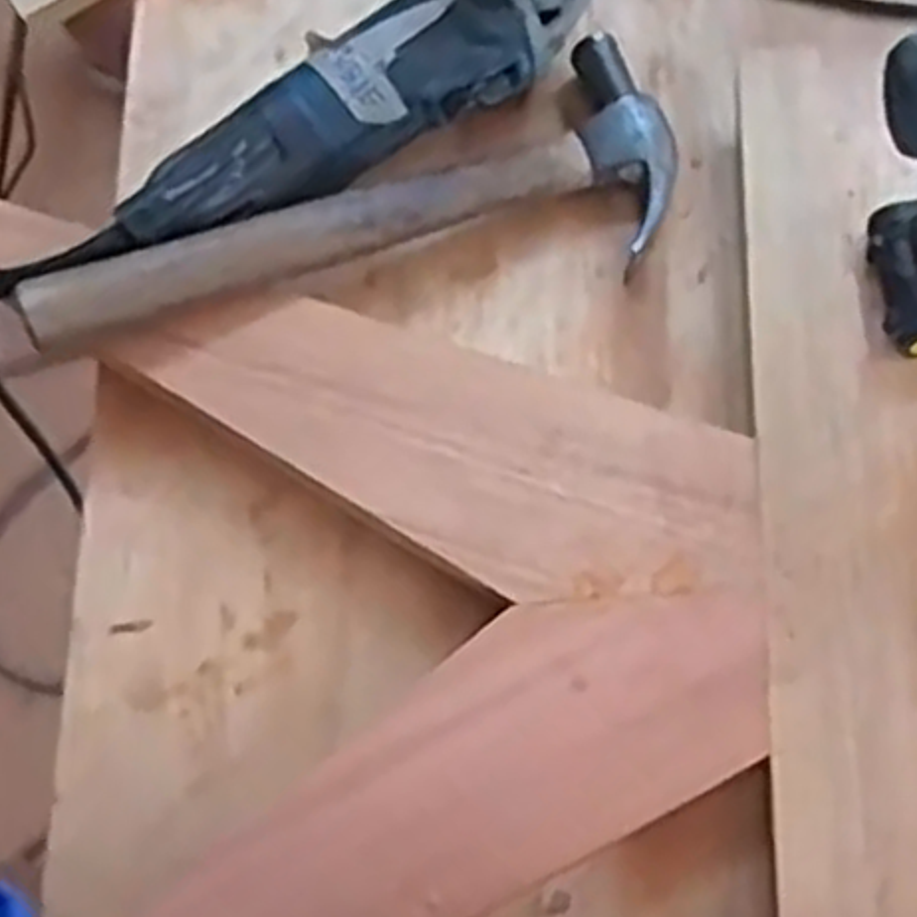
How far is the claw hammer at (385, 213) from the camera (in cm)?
65.3
